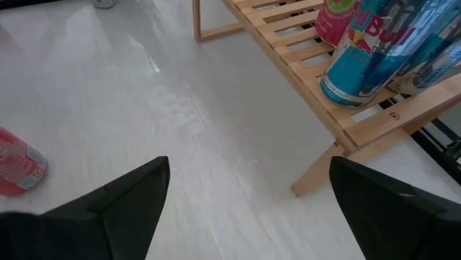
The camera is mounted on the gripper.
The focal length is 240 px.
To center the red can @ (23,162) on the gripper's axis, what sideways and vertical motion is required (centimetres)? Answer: Left 27.1 centimetres, then down 8.6 centimetres
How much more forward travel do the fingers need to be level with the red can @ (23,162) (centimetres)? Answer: 16.4 centimetres
